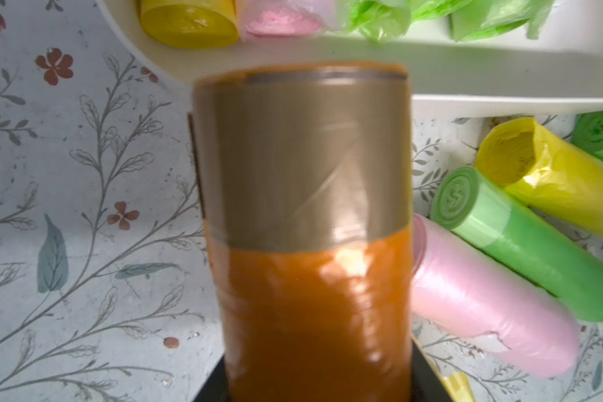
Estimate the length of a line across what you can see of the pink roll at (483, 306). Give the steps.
True size ≈ 4.7 cm
Opposite edges: (464, 338), (507, 268)
Apparent size = √((507 − 464)² + (338 − 268)²) = 82 px
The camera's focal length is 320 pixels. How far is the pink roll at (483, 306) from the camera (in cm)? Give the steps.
Depth = focal length × true size / apparent size = 320 × 4.7 / 82 = 18.3 cm
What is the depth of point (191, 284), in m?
0.176
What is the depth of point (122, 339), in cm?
16.4
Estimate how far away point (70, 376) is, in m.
0.157
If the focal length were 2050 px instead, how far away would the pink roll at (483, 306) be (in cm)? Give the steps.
Depth = focal length × true size / apparent size = 2050 × 4.7 / 82 = 117.5 cm
